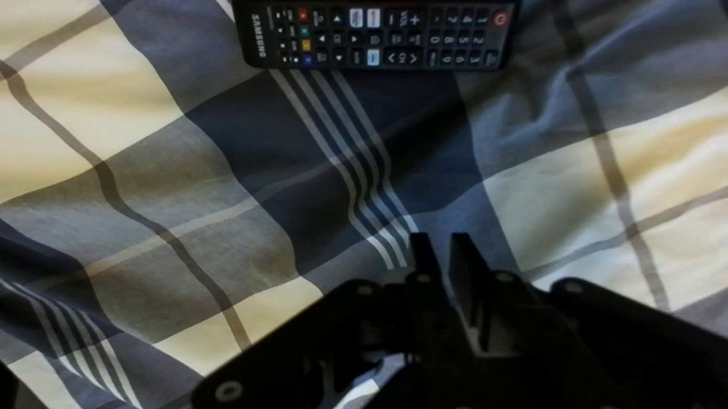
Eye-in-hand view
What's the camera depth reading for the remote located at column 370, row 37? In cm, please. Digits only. 24.8
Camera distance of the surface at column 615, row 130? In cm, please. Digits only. 26.6
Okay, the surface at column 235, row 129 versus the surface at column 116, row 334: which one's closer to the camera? surface at column 235, row 129
